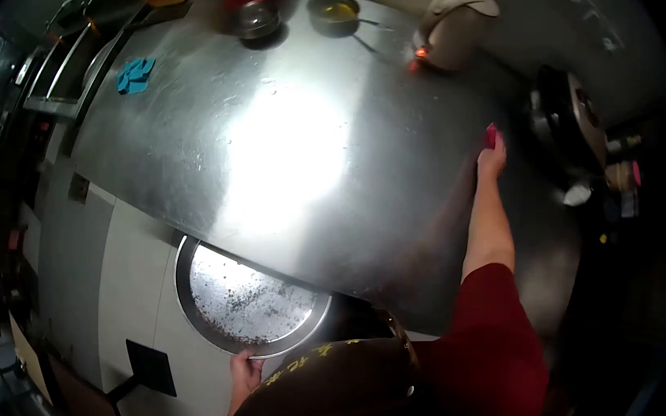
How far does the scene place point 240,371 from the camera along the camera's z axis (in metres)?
0.439

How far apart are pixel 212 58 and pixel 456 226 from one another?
0.743 meters

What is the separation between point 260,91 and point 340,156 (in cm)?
24.4

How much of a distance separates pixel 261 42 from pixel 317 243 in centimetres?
52.6

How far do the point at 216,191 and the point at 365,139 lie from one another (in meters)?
0.336

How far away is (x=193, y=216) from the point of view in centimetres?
48.6

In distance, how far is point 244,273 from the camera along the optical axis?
59.9 centimetres

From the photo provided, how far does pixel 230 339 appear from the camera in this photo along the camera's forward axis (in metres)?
0.527

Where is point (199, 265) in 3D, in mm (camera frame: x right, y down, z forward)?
(-343, 150, 567)

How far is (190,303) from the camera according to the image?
1.694 ft

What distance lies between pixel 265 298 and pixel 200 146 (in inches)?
15.81

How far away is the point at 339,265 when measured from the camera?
0.499m

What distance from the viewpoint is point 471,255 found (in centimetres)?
37.5

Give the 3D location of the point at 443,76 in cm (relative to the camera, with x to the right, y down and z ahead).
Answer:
(31.6, -36.8, 58.9)

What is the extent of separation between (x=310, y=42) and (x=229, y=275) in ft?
2.103

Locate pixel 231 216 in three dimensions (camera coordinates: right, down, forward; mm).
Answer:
(-212, 17, 494)

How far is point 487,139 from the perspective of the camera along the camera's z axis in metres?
0.523

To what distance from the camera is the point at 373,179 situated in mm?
515
